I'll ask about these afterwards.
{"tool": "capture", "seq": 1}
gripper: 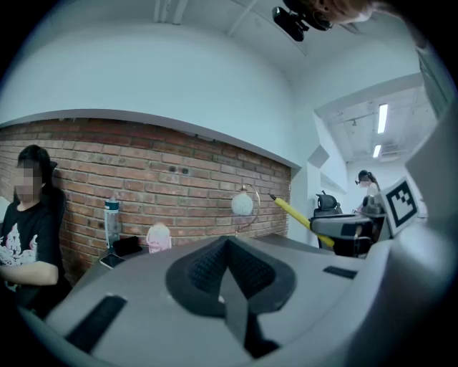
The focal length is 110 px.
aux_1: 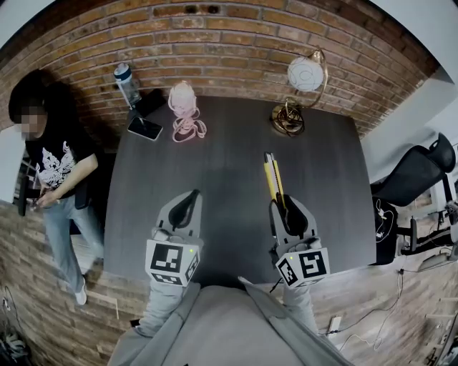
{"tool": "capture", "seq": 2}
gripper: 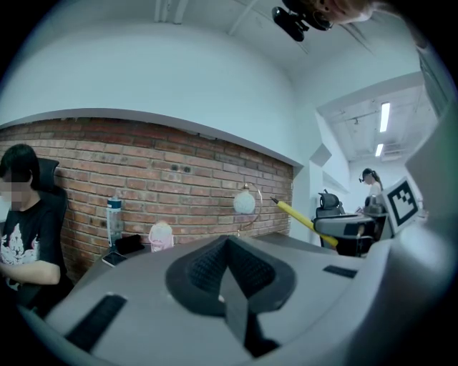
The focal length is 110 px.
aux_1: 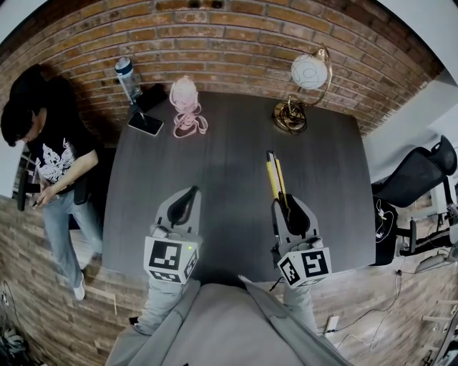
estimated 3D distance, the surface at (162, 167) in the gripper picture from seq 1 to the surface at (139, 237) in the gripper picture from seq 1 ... 15.9 inches
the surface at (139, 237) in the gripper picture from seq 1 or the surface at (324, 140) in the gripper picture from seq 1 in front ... the surface at (139, 237) in the gripper picture from seq 1
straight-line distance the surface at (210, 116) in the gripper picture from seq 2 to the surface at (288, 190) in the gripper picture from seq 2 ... 38.0 inches
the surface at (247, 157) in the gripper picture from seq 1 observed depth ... 32.0 inches
